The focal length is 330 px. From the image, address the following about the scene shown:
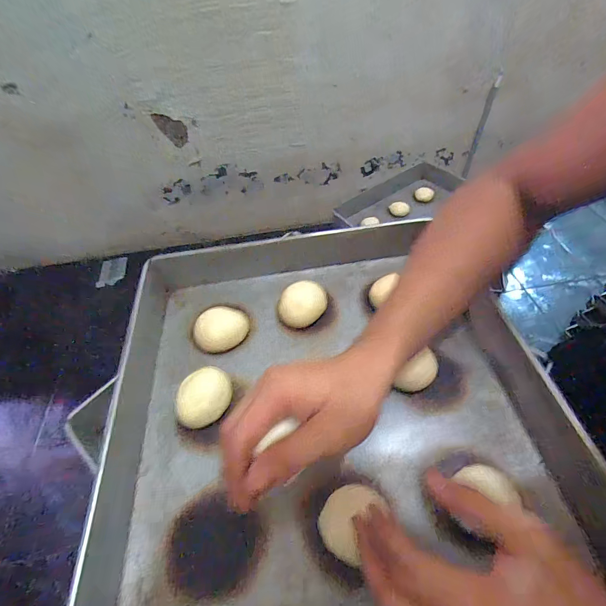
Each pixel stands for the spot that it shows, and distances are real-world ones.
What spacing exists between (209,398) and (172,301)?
18.6 cm

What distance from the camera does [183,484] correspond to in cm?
32.7

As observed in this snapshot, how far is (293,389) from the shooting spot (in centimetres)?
23.3

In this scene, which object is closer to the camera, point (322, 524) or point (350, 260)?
point (322, 524)

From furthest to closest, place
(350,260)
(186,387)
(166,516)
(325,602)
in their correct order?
(350,260) > (186,387) > (166,516) > (325,602)

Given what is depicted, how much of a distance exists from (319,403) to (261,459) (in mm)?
54

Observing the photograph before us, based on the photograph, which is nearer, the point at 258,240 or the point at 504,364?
the point at 504,364

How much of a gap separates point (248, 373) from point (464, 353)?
0.858 ft

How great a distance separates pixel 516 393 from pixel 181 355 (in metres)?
0.396

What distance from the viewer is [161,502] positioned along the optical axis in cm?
31.4

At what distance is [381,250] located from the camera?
1.628 ft

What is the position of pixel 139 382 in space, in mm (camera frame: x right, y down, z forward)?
(-239, 116, 483)

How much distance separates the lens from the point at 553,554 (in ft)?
0.623

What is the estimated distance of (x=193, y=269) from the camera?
1.533 feet

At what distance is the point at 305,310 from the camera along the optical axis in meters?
0.427

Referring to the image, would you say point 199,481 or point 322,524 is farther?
point 199,481

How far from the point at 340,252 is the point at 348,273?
3.3 centimetres

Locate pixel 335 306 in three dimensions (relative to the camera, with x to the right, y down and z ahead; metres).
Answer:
(0.045, 0.004, 0.458)

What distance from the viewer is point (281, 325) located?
438 mm

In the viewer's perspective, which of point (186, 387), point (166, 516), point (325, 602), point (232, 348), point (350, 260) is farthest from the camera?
point (350, 260)

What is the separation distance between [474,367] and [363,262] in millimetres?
210

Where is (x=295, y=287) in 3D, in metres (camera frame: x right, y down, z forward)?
(-0.010, -0.021, 0.440)

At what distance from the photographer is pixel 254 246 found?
0.460 metres
